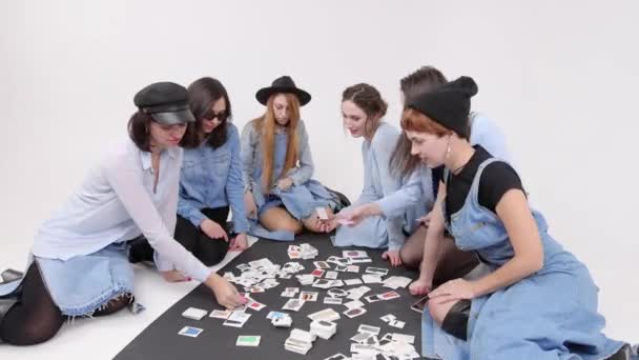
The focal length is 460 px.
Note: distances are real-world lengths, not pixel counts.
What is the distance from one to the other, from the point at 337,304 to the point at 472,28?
10.5 feet

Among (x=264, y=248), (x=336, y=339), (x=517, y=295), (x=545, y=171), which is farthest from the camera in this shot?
(x=545, y=171)

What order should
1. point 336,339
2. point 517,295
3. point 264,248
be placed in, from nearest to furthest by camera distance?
point 517,295, point 336,339, point 264,248

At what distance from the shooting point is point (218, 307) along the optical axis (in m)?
2.66

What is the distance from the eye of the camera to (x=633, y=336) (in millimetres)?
2582

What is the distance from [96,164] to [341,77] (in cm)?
304

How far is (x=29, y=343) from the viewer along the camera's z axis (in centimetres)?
231

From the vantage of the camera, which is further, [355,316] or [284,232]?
[284,232]

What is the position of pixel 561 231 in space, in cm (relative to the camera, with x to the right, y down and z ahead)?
(208, 44, 397)

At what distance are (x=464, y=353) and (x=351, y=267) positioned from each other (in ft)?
3.83

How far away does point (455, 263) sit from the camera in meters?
2.91

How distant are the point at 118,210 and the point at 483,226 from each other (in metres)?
1.93

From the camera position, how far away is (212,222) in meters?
3.29

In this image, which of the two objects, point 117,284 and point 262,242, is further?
point 262,242

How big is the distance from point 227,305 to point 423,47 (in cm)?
342

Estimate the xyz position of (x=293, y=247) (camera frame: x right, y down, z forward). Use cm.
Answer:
(-19, 51, 351)

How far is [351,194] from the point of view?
4.79m

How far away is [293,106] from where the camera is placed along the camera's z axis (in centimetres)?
367

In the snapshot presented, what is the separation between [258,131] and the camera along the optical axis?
378 cm

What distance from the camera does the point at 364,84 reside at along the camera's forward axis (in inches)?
129

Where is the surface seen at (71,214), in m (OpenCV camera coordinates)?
(-1.36, 0.19, 2.55)

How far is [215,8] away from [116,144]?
289 centimetres

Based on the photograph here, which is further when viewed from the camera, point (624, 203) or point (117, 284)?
point (624, 203)
